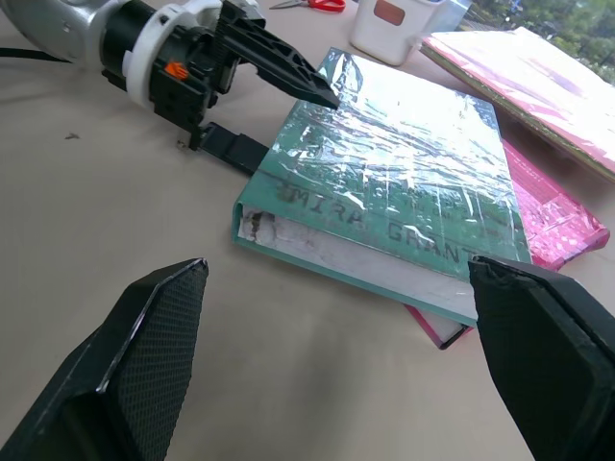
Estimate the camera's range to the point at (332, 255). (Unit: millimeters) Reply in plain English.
The estimated depth of the point at (332, 255) from the camera is 193 mm.

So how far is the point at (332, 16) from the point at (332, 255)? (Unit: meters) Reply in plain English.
A string stretched from the point at (332, 16) to the point at (332, 255) would measure 0.491 m.

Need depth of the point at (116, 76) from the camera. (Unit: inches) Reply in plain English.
From the lens, the point at (116, 76) is about 9.6 in away.

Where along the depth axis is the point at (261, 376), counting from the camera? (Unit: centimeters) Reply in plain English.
The distance from the camera to the point at (261, 376) is 18.3 cm.

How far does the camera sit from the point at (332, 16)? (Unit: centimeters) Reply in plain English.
The point at (332, 16) lies at roughly 55.6 cm from the camera.

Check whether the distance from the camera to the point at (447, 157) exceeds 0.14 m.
Yes.

